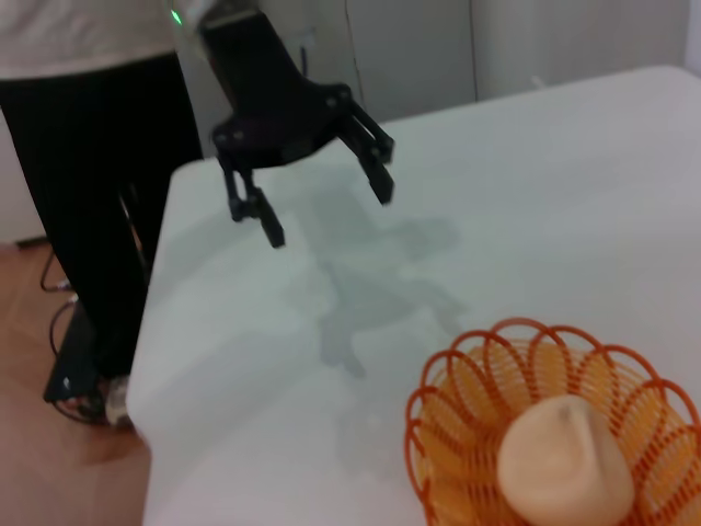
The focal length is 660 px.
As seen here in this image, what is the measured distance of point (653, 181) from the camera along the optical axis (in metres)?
0.586

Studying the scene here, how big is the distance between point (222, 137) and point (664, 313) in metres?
0.307

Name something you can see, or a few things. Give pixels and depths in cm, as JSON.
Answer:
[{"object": "wooden floor", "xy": [43, 460], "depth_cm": 144.5}]

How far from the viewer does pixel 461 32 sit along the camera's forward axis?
1550mm

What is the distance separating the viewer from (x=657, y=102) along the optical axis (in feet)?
2.363

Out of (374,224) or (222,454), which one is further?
(374,224)

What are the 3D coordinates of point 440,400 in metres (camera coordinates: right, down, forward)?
(0.044, 0.071, 0.349)

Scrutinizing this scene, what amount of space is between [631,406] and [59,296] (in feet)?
6.276

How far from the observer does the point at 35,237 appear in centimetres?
213.9

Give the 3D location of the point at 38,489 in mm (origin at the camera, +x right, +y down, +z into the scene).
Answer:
(-660, 464, 1385)

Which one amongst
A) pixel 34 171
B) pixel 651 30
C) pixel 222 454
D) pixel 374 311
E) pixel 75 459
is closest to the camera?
pixel 222 454

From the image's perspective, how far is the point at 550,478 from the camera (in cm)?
28.9

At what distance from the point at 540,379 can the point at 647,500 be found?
8.1 cm

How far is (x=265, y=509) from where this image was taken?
35.9 centimetres

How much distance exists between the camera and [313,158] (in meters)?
0.717

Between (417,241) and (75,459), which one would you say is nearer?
(417,241)

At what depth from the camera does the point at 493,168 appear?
645 mm

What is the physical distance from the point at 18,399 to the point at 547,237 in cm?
148.7
